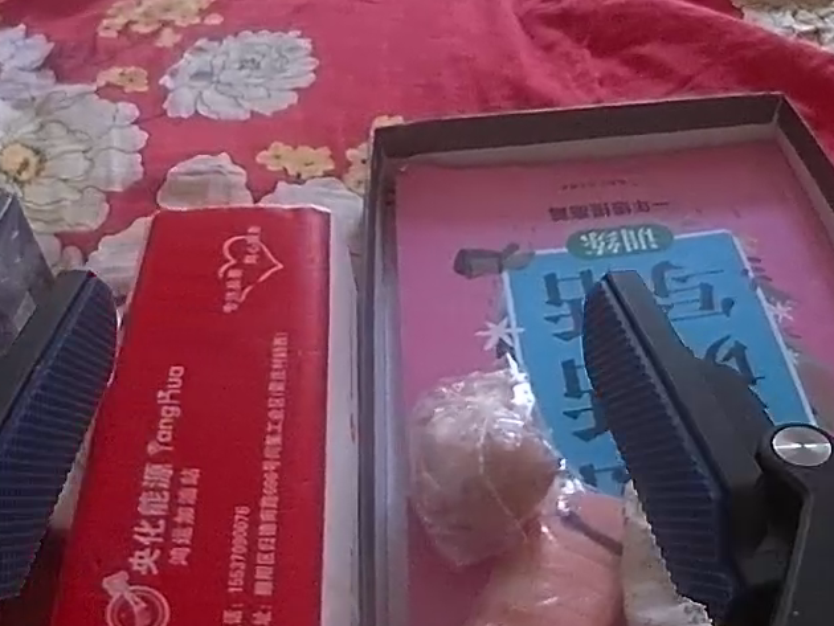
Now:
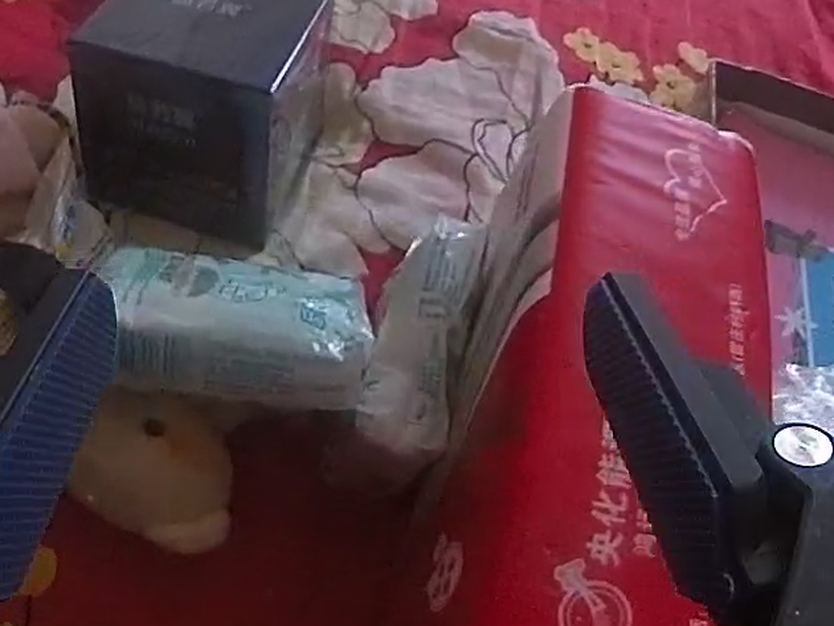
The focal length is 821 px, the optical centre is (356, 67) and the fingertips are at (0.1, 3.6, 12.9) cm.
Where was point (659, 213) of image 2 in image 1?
[211, 296]
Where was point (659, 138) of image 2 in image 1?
[222, 232]
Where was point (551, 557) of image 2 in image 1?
[99, 572]
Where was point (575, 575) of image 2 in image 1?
[119, 583]
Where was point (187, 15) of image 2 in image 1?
out of view
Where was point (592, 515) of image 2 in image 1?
[133, 538]
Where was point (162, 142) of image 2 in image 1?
out of view
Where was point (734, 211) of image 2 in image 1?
[287, 270]
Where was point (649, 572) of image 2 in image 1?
[184, 576]
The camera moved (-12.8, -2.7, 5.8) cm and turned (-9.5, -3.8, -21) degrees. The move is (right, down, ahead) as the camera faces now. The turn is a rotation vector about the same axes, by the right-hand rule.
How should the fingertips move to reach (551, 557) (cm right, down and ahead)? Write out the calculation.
Match in image 1: (99, 572)
Lens distortion: too large to triangulate
Depth ~ 13.7 cm
Right of the camera ~ 3.8 cm
Down from the camera ~ 9.6 cm
Offset = (right, down, depth) - fingertips = (3.8, 9.6, 13.7) - (0.1, 3.6, 12.9) = (3.7, 6.0, 0.8) cm
Between the fingers? no
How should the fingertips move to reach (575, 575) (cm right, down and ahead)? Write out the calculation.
Match in image 1: (119, 583)
Lens distortion: too large to triangulate
Depth ~ 13.4 cm
Right of the camera ~ 4.3 cm
Down from the camera ~ 9.9 cm
Offset = (right, down, depth) - fingertips = (4.3, 9.9, 13.4) - (0.1, 3.6, 12.9) = (4.2, 6.3, 0.5) cm
Between the fingers? no
